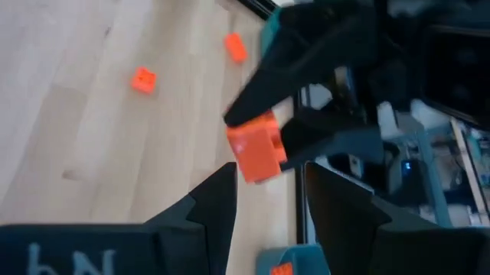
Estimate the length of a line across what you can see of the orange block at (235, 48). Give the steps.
Actual span ~ 7.3 cm
Edge pixels: (229, 34), (242, 61)
Span in pixels = sqrt((242 - 229)**2 + (61 - 34)**2) = 30 px
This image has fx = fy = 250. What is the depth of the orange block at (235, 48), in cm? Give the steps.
Depth = focal length * actual span / span in pixels = 250 * 7.3 / 30 = 60.8 cm
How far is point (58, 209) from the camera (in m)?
0.32
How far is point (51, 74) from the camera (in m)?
0.35
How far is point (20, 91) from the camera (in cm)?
32.7
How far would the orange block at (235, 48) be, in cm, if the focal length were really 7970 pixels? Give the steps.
Depth = focal length * actual span / span in pixels = 7970 * 7.3 / 30 = 1939.4 cm
